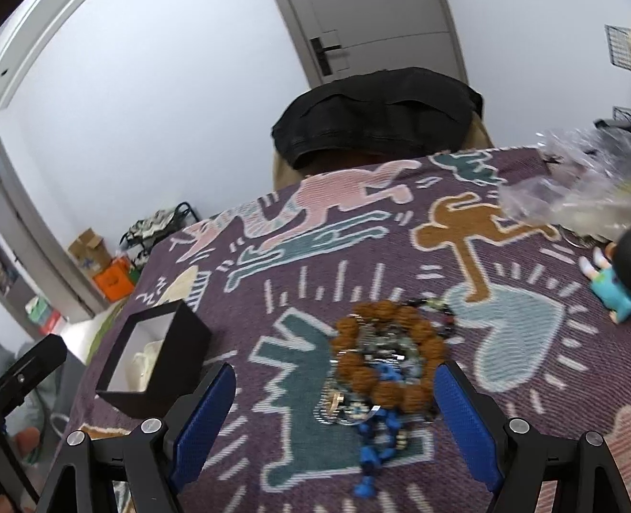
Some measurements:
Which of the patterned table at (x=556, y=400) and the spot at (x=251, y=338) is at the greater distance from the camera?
spot at (x=251, y=338)
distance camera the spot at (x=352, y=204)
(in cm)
43.9
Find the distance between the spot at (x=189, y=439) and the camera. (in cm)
6.6
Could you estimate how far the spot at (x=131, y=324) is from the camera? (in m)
0.310
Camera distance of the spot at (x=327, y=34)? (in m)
1.247
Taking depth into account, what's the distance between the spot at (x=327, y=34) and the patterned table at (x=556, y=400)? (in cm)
170.7
